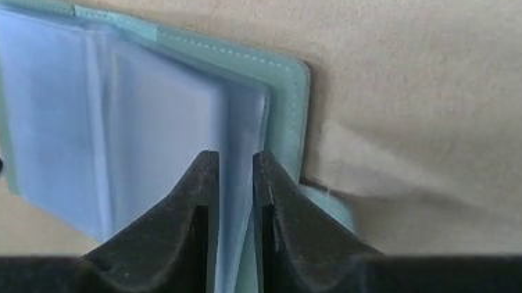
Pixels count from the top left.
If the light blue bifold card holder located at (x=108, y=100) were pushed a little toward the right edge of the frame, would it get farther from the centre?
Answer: No
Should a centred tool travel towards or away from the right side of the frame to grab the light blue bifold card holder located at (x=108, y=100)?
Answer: Away from
